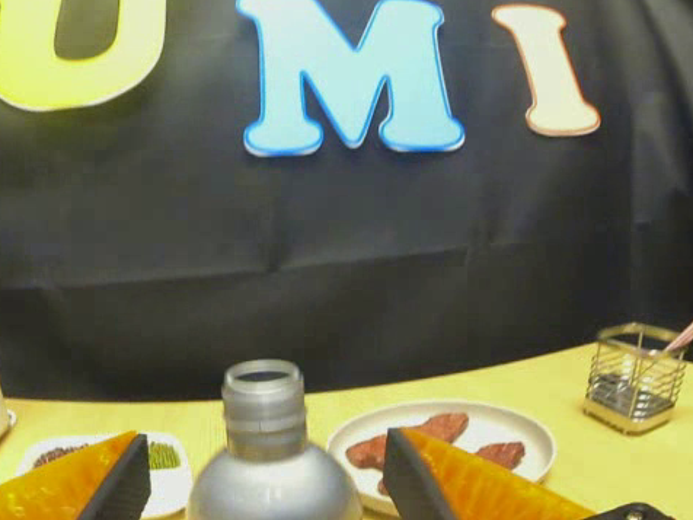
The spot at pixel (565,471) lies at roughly 31.9cm from the camera.
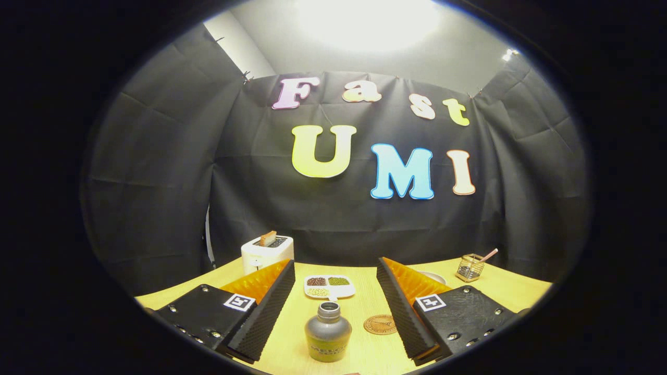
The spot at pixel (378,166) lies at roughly 73.6cm from the camera.
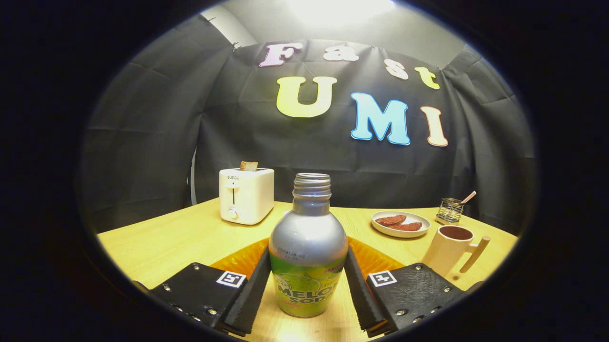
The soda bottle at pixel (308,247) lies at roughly 9.3cm from the camera.
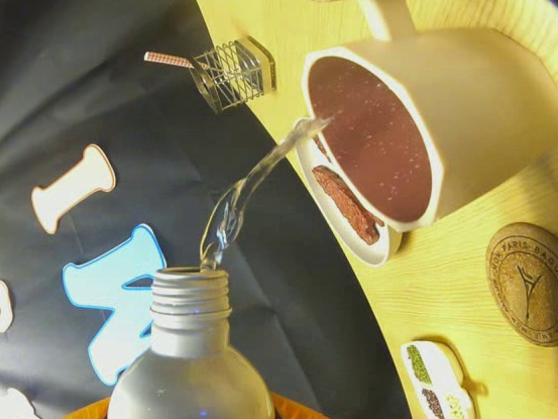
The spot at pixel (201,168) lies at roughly 68.0cm from the camera.
